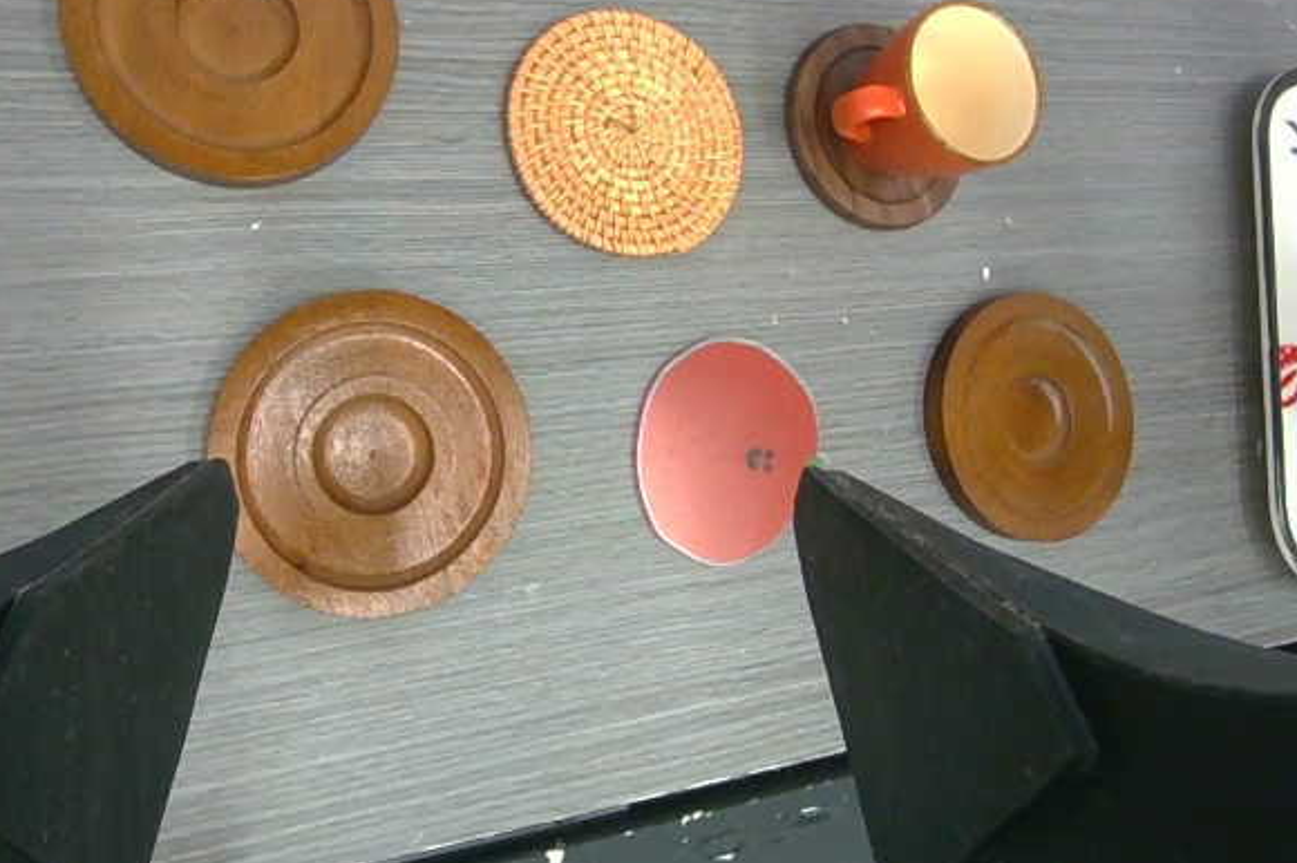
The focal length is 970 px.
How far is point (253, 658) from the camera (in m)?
0.314
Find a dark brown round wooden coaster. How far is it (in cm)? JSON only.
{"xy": [231, 14], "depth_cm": 32.5}
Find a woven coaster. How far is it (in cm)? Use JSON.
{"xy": [625, 119], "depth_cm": 37.0}
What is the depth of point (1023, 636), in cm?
8.1
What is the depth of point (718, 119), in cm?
38.5
